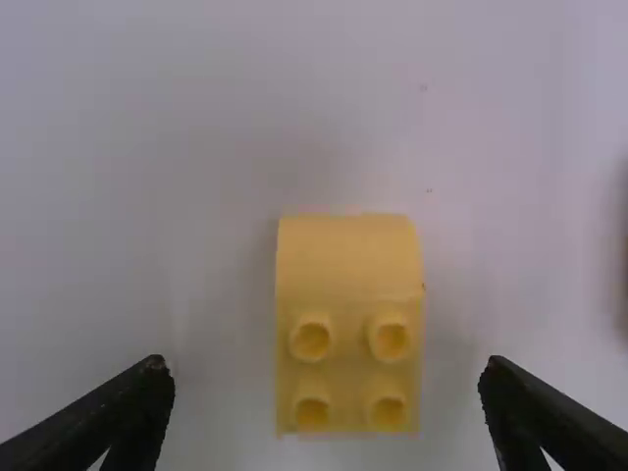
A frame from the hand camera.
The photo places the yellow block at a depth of 7.2 cm.
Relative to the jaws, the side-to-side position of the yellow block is 0.4 cm to the right.
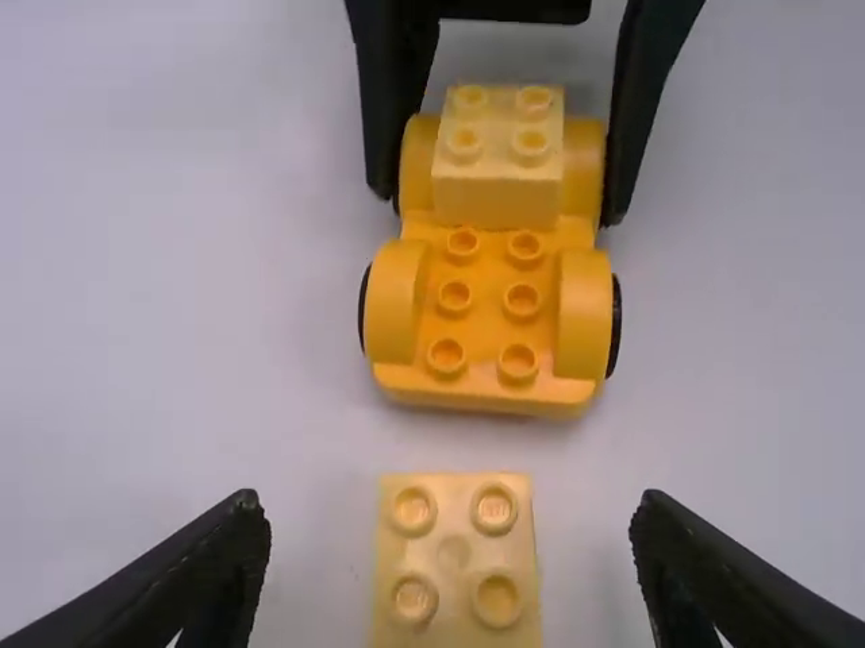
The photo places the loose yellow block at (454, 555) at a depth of 10.2 cm.
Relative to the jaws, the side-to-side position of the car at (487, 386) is 0.9 cm to the right.
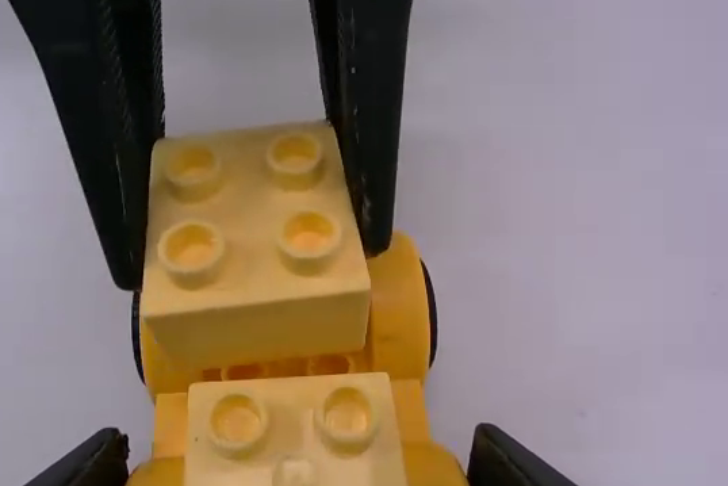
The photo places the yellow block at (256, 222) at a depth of 9.0 cm.
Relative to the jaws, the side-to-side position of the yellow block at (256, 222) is 0.8 cm to the left.
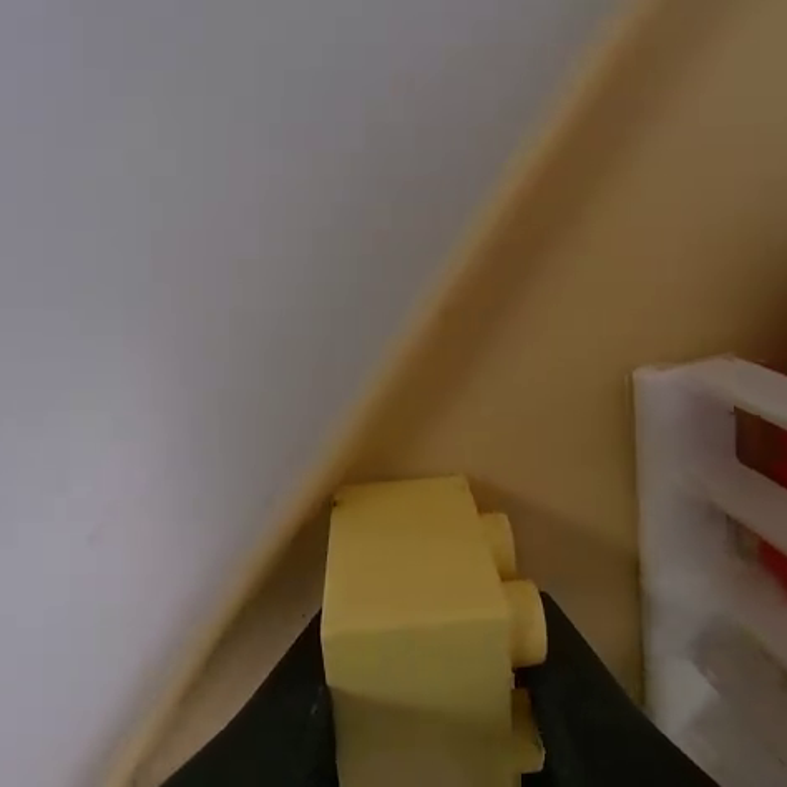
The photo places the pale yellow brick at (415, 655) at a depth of 6.4 cm.
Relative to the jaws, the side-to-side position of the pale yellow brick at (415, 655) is 0.2 cm to the left.
